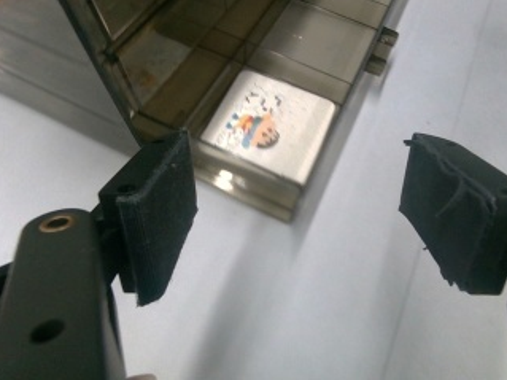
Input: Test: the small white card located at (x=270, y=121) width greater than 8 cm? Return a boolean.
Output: false
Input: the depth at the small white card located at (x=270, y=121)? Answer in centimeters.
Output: 19 cm, roughly.
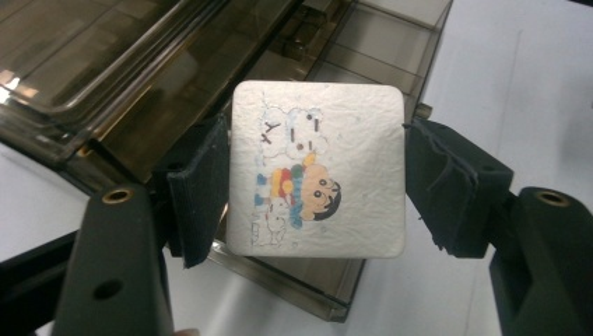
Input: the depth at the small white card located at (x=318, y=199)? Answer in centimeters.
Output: 9 cm, roughly.
